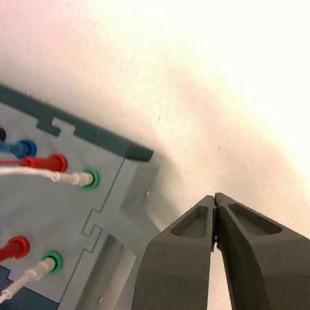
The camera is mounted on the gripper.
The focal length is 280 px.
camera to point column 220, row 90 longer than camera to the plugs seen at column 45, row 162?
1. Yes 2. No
1.
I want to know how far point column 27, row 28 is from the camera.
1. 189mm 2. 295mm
2.
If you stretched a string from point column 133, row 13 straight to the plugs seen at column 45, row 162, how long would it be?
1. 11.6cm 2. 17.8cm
2.
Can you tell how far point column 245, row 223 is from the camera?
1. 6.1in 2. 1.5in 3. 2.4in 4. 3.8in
4.
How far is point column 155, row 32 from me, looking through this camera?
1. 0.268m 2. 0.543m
1.
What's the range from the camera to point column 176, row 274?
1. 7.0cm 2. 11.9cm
1.
